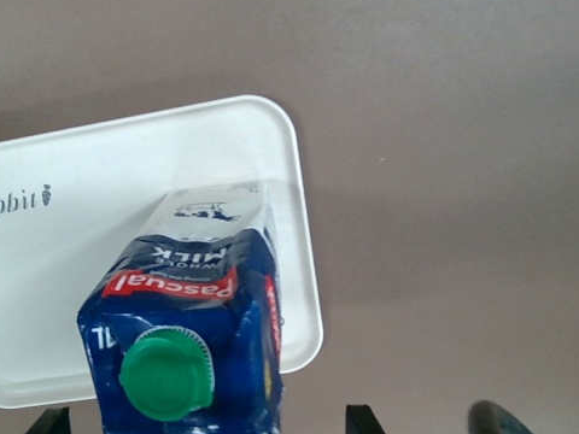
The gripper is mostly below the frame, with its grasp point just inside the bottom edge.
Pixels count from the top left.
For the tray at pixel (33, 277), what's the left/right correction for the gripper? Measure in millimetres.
left by 150 mm

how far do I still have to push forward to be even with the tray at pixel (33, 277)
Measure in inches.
8.1 in

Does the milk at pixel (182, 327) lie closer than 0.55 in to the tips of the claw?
nope

